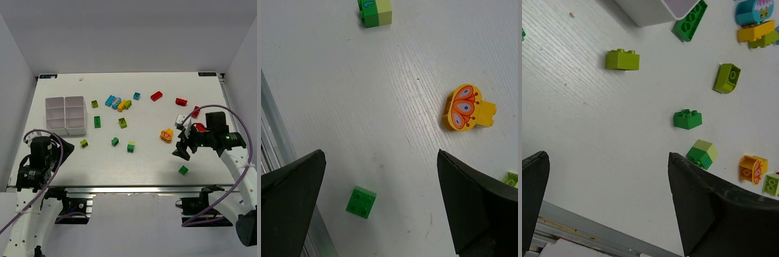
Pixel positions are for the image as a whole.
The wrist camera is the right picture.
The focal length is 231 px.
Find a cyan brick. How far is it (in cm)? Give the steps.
Pixel: (754, 9)
Edges: (735, 17), (773, 6)
Apparent size = √((773 − 735)² + (17 − 6)²) = 40 px
Real size ≈ 6.9 cm
Depth = focal length × real size ÷ apparent size = 231 × 6.9 ÷ 40 = 39.8 cm
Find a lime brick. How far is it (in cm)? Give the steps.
Pixel: (622, 58)
Edges: (605, 59), (639, 59)
Apparent size = 639 − 605 = 34 px
Real size ≈ 4.3 cm
Depth = focal length × real size ÷ apparent size = 231 × 4.3 ÷ 34 = 29.2 cm
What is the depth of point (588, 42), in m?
0.283
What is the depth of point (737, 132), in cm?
48.5
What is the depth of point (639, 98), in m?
0.339
